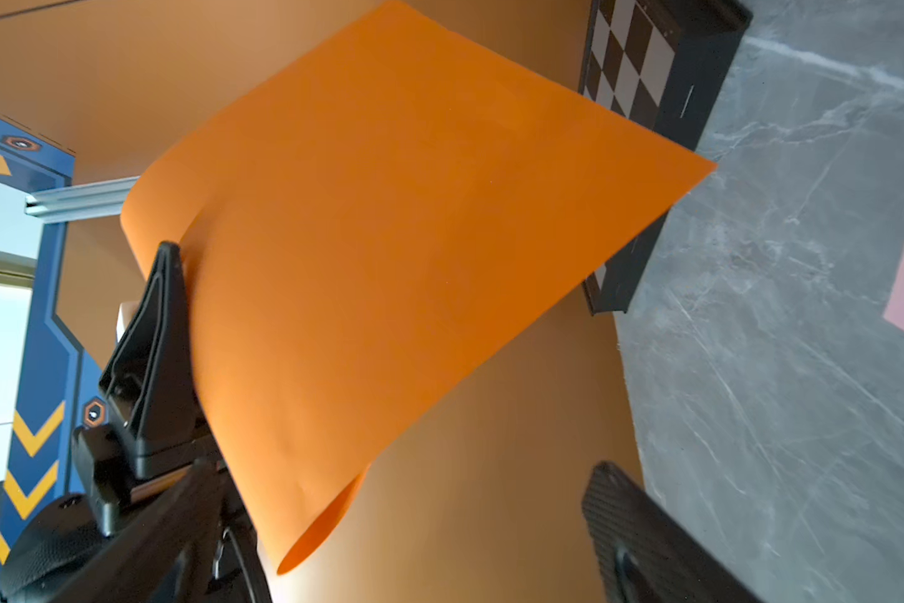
- What distance is the black-and-grey checkered board near x=653, y=75 from the robot's fingertips? Give it in inches.
- Approximately 12.0 inches.
